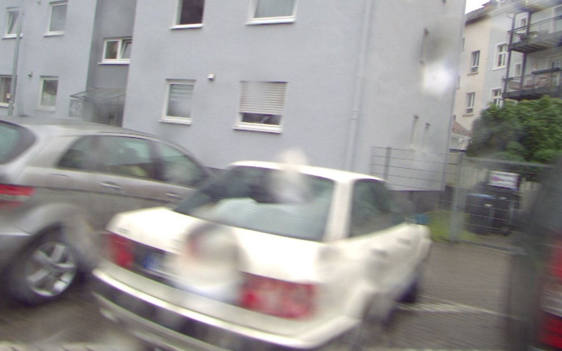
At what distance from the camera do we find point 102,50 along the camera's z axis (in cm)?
1498

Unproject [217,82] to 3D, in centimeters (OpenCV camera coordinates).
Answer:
(-177, -249, 1203)

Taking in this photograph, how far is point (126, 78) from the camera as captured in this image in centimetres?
1428

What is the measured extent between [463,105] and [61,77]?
1254 inches

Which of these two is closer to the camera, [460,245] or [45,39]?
[460,245]

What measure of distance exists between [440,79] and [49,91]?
600 inches

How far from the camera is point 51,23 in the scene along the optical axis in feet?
52.9

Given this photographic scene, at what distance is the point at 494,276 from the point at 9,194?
680 cm

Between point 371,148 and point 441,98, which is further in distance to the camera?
point 441,98

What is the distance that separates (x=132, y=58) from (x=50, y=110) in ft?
15.2

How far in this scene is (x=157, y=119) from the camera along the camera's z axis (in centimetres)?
1316

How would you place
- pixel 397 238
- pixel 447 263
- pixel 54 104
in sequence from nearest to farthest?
pixel 397 238 < pixel 447 263 < pixel 54 104

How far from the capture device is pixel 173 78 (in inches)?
505

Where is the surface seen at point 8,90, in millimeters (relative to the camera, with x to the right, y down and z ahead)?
(-12279, -3677, 18984)

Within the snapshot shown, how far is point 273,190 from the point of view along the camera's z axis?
4.21 metres

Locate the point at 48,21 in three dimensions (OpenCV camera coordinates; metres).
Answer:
(-8.92, -5.69, 16.11)

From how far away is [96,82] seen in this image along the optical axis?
1499 centimetres

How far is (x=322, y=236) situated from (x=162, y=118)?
9.08 m

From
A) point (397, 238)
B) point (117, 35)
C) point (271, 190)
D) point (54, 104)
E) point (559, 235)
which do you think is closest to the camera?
point (559, 235)

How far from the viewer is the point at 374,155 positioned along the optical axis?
10699mm

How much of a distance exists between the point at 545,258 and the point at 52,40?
1760cm

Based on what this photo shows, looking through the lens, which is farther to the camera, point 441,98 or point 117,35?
point 441,98

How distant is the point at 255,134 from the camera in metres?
11.4
